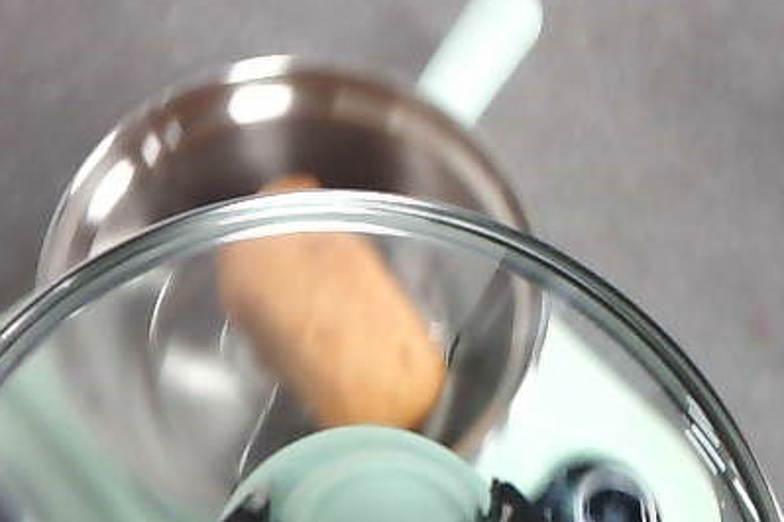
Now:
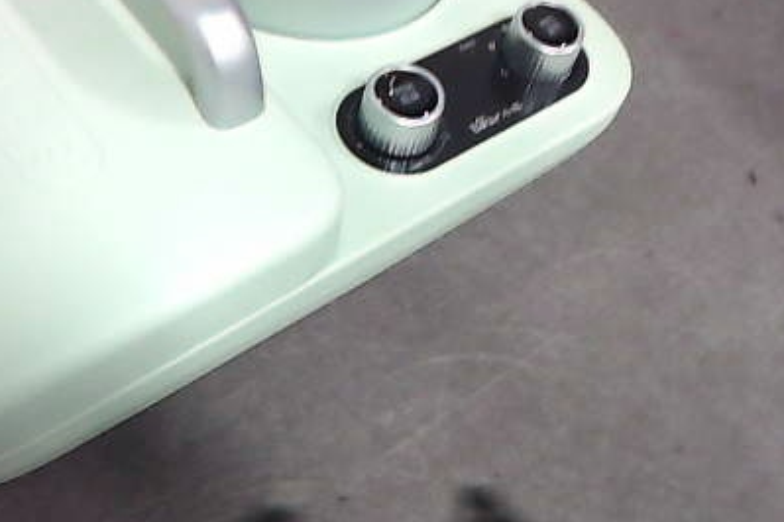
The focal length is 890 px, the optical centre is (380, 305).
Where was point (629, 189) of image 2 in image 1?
out of view
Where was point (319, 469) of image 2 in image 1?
out of view
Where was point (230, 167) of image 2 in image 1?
out of view
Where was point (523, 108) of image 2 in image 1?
out of view
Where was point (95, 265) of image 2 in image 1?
out of view
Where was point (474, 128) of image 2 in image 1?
out of view
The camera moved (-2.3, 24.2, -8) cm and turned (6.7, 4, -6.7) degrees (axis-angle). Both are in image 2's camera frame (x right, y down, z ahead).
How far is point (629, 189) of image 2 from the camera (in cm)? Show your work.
In image 1: out of view, so can't triangulate
Depth by eye ~ 45.7 cm
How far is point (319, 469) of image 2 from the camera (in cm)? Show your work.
In image 1: out of view, so can't triangulate
Depth by eye ~ 35.4 cm
